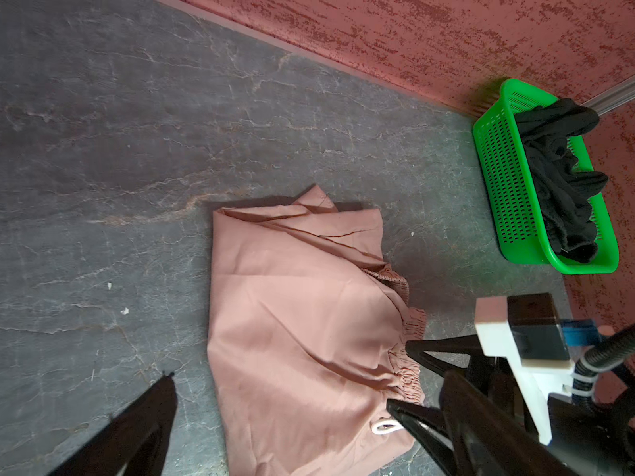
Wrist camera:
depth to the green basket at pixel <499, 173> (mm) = 551
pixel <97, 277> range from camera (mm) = 263
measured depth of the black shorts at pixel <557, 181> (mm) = 568
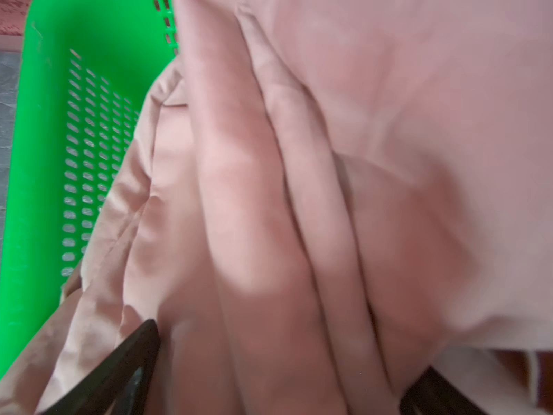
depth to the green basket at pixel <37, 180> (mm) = 112
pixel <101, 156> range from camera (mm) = 151
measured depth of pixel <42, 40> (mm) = 125
